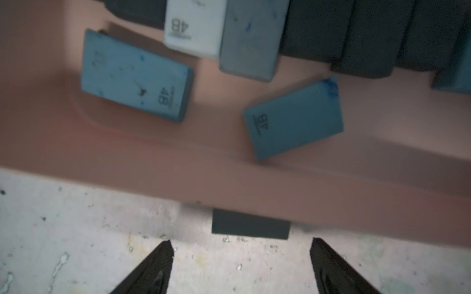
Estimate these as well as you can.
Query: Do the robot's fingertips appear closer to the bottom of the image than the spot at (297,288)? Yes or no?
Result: No
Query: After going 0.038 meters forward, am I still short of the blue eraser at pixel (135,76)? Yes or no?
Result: No
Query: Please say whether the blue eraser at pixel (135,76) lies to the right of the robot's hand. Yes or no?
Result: No
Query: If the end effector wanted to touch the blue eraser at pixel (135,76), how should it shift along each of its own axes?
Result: Left 0.046 meters, up 0.083 meters, forward 0.017 meters
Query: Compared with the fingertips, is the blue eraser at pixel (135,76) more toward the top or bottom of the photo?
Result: Top
